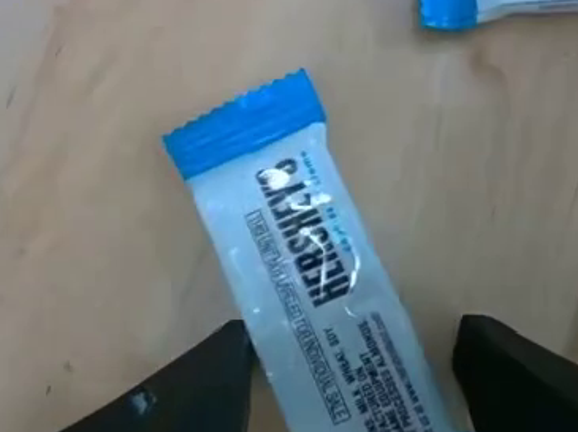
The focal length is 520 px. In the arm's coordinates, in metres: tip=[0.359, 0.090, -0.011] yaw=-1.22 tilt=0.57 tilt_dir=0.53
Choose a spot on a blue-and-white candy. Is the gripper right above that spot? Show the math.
Blue-and-white candy: pixel (322, 301)
Going straight down, the gripper lands at: (370, 347)
Gap right in the image ≈ -0.009 m
Gap up in the image ≈ 0.008 m
Image right, in the arm's axes = (cos(yaw), sin(yaw)) = (cos(-1.22), sin(-1.22)) = (0.344, -0.939)
Image up, in the arm's axes = (-sin(yaw), cos(yaw)) = (0.939, 0.344)
Move = gap right × image right + gap up × image up = -0.009 × (0.344, -0.939) + 0.008 × (0.939, 0.344) = (0.004, 0.011) m
Goal = tip + move = (0.359, 0.090) + (0.004, 0.011) = (0.363, 0.101) m
Length of the move = √(0.004² + 0.011²) = 0.012 m
Lined up (within 0.02 m)? 0.012 < 0.02, so yes
